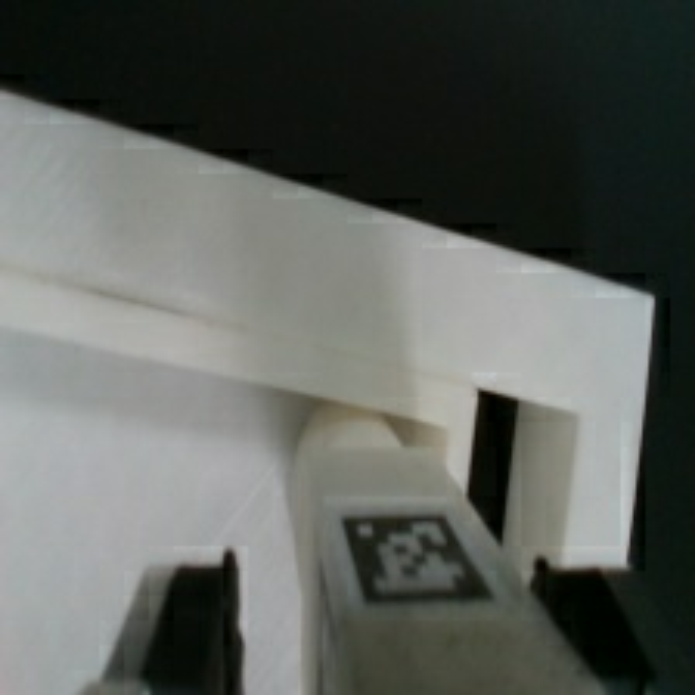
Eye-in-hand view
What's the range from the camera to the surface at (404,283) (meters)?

I'd estimate 0.12m.

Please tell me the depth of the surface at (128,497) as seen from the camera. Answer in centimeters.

Estimated at 14cm.

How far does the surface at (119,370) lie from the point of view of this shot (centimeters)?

I'd estimate 13cm.

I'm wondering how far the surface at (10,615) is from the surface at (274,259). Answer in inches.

The distance is about 4in.

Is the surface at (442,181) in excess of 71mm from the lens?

Yes.

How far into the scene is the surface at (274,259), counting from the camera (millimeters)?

Depth: 111mm.

